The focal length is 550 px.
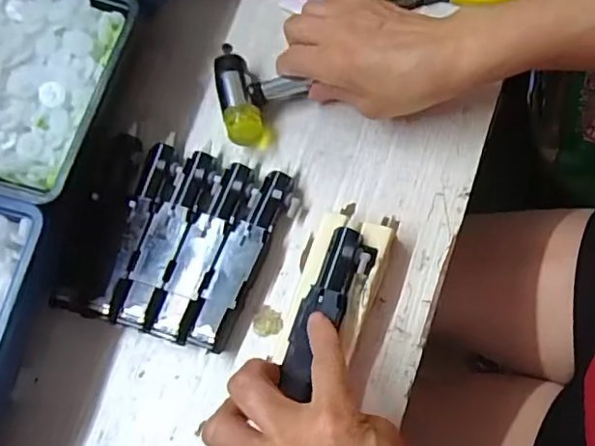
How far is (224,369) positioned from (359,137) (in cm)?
17.7

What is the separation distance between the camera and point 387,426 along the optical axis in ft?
0.86

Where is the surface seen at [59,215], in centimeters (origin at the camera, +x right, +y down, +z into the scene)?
(-14.4, -0.2, 38.9)

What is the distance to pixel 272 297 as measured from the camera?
0.36m

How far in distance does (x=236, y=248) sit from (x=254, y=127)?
84mm

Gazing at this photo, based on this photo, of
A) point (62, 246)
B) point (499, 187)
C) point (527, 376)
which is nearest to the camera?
point (62, 246)

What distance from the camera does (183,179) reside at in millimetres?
394

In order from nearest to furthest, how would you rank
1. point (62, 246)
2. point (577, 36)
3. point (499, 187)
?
1. point (577, 36)
2. point (62, 246)
3. point (499, 187)

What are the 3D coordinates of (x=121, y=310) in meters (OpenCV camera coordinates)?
(-0.104, 0.056, 0.368)

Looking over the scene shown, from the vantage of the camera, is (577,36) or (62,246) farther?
(62,246)

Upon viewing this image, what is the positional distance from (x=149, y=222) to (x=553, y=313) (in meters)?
0.32

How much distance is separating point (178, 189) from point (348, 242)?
0.400 ft

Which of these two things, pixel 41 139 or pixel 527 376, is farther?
pixel 527 376

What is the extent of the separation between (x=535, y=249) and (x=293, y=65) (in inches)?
9.63

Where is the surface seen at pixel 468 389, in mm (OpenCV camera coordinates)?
(151, 147, 458)

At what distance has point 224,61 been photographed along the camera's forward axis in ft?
1.34

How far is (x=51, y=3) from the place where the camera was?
15.56 inches

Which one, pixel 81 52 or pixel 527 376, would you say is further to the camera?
pixel 527 376

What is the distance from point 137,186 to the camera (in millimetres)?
400

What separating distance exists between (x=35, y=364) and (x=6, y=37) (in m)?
0.20

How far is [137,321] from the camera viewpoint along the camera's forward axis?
364 millimetres

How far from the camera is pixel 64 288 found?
376mm

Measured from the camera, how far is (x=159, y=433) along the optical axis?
356 mm
